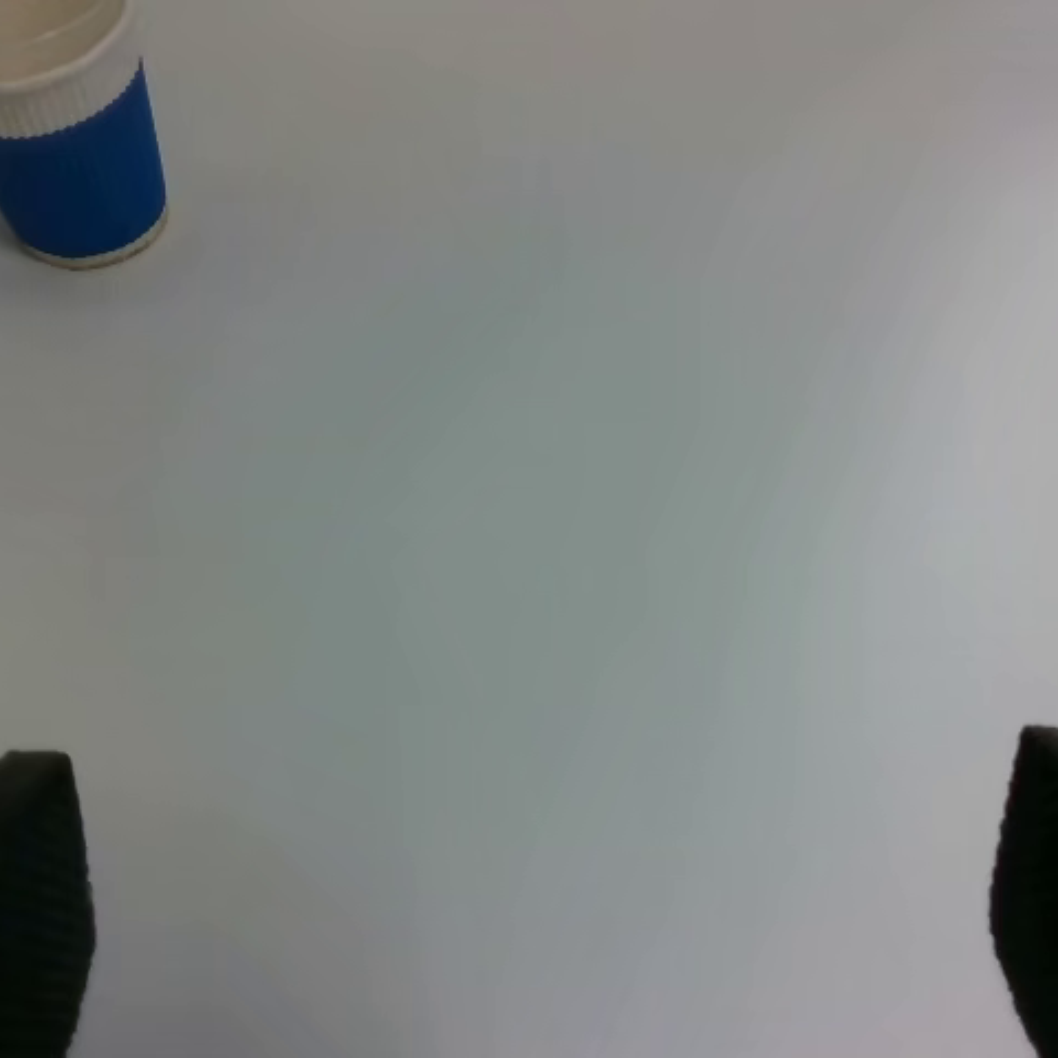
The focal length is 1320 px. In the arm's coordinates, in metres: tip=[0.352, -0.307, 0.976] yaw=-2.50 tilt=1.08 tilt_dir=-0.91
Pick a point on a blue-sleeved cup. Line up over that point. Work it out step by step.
Blue-sleeved cup: at (36, 82)
Where the gripper would land: below the image
Offset right in the image ≈ -0.151 m
Offset up in the image ≈ 0.316 m
Image right, in the arm's axes = (cos(yaw), sin(yaw)) = (cos(-2.50), sin(-2.50)) = (-0.801, -0.598)
Image up, in the arm's axes = (-sin(yaw), cos(yaw)) = (0.598, -0.801)
Move = offset right × image right + offset up × image up = -0.151 × (-0.801, -0.598) + 0.316 × (0.598, -0.801) = (0.310, -0.163) m
New position = tip + move = (0.352, -0.307) + (0.310, -0.163) = (0.662, -0.470) m
Length of the move = √(0.310² + (-0.163)²) = 0.350 m
Lined up before the move (within 0.02 m)? 0.350 ≥ 0.02, so no
